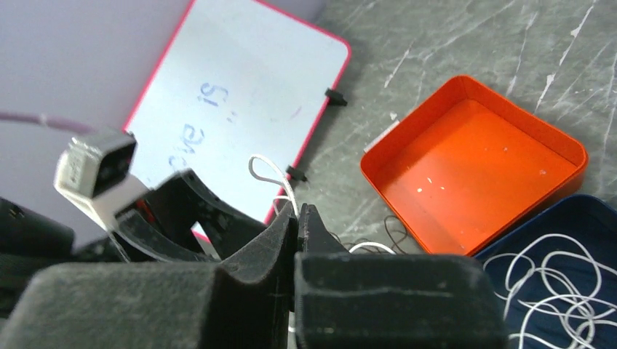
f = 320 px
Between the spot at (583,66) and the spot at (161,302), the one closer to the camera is the spot at (161,302).
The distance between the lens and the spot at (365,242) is 17 inches.
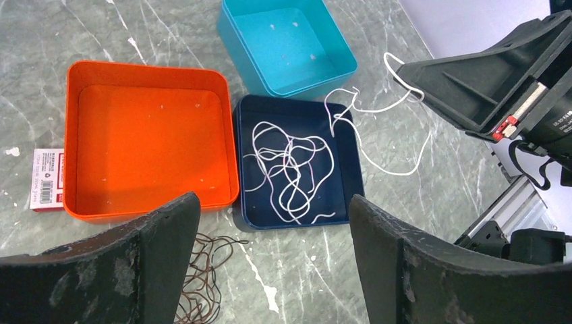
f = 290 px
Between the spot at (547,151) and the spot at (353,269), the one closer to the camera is the spot at (547,151).
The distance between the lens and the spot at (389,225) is 4 inches.
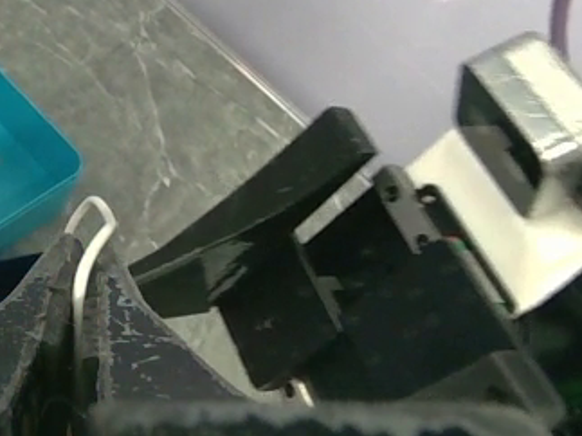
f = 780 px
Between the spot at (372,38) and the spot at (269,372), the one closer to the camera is the spot at (269,372).
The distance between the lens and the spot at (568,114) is 9 inches.
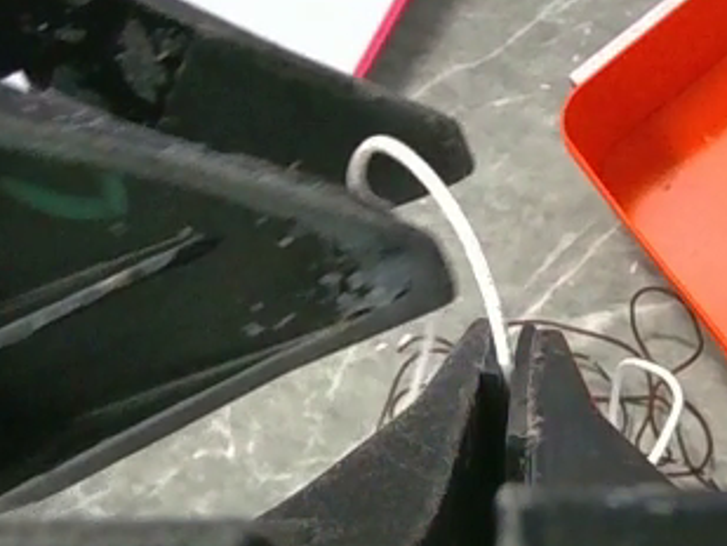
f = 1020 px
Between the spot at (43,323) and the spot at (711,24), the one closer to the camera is the spot at (43,323).
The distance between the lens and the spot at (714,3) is 16 inches.
